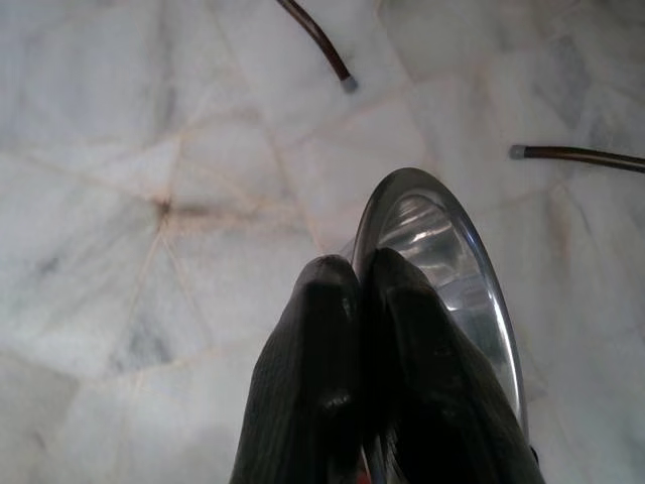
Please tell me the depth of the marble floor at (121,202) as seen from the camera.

29.4 inches

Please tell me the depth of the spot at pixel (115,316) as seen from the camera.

27.7 inches

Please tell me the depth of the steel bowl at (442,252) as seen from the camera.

6.9 inches

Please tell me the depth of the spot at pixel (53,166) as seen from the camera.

30.4 inches

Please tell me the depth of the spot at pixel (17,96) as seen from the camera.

32.0 inches

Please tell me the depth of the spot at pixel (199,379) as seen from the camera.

27.0 inches

